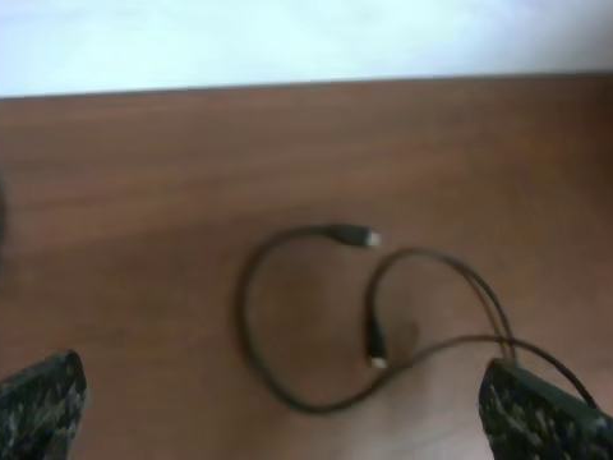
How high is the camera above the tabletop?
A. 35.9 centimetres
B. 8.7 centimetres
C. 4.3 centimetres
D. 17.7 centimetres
A
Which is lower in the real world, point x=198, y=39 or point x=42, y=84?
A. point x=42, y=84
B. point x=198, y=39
A
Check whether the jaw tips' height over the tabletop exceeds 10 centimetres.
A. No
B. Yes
B
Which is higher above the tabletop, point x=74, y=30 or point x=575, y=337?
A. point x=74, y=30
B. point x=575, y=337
A
